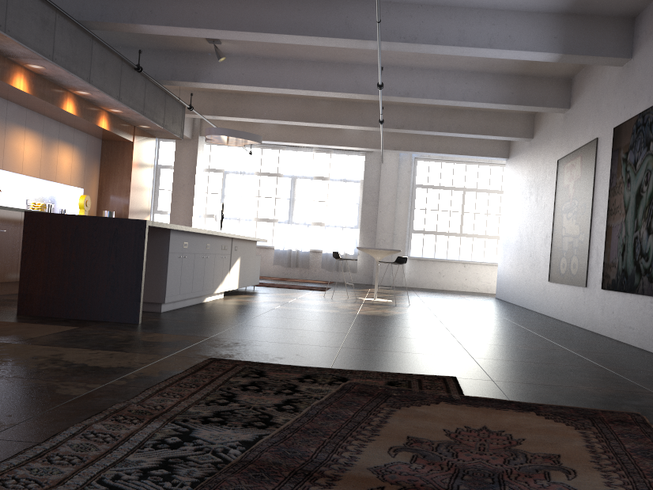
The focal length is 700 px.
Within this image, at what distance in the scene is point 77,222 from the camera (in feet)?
21.8

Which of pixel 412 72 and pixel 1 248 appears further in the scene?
pixel 412 72

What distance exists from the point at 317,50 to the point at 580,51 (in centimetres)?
425

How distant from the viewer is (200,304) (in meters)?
9.19

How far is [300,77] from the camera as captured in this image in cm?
1179

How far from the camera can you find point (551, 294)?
38.3 feet

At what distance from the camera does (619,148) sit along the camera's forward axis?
869 cm

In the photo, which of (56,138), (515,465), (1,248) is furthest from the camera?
(56,138)

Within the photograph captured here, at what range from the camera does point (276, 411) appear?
3294 millimetres

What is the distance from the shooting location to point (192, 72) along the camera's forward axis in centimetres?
1194

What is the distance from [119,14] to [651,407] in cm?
777

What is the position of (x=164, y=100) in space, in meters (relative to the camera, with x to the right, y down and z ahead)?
(-2.75, -2.47, 12.22)

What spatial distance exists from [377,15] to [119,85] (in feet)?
15.0

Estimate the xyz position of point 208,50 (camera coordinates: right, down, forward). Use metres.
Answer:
(-1.94, -3.20, 11.74)

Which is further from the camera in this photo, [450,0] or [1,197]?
[1,197]

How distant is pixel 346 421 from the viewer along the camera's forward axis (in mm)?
3136

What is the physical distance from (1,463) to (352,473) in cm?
112

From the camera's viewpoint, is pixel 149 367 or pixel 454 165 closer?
pixel 149 367

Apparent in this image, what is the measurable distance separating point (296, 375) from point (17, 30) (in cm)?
533

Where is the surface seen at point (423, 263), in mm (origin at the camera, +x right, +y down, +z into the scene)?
(2808, 527, 20142)

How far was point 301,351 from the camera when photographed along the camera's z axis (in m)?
5.44

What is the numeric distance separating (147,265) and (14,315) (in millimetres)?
1513

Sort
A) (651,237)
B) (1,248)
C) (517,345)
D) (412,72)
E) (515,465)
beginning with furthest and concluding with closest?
(412,72) → (1,248) → (651,237) → (517,345) → (515,465)
